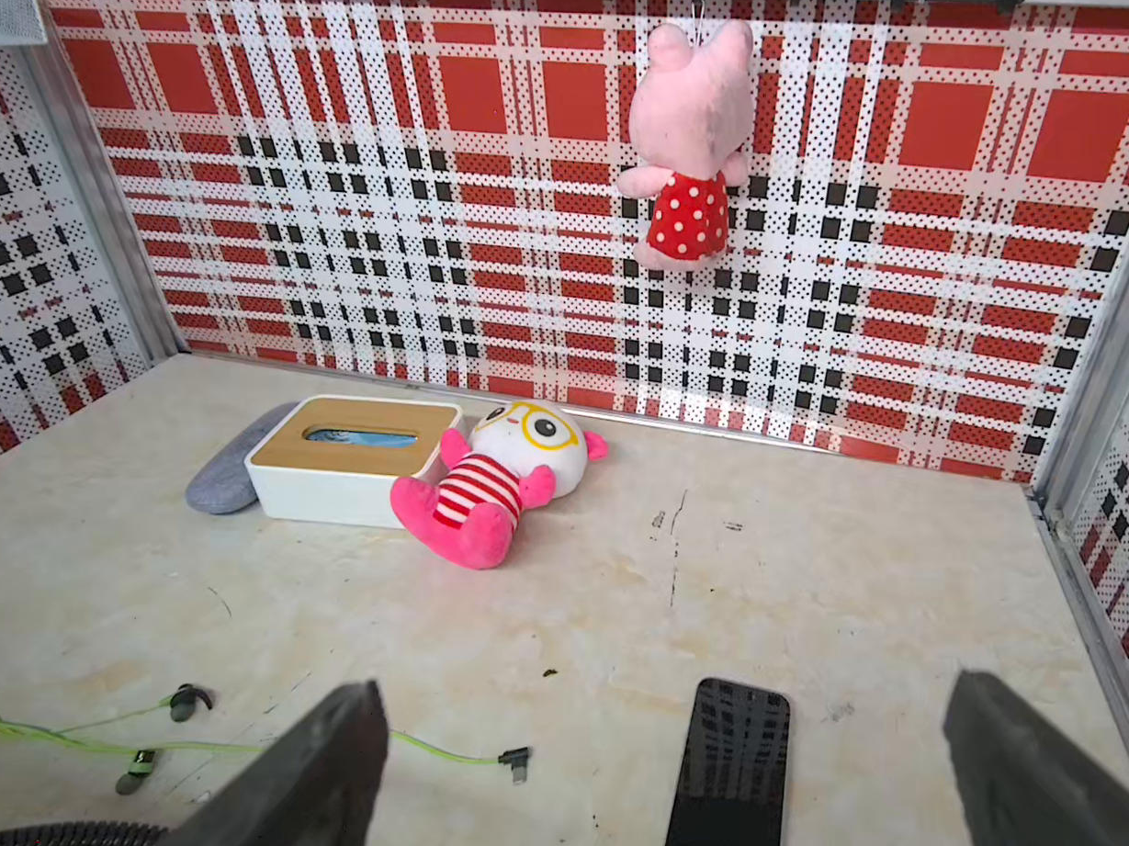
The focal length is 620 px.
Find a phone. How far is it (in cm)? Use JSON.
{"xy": [728, 814], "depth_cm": 39.9}
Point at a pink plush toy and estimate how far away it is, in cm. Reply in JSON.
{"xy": [691, 121], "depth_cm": 52.4}
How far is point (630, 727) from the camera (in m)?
0.45
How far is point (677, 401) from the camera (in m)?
0.80
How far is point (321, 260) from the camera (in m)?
0.81
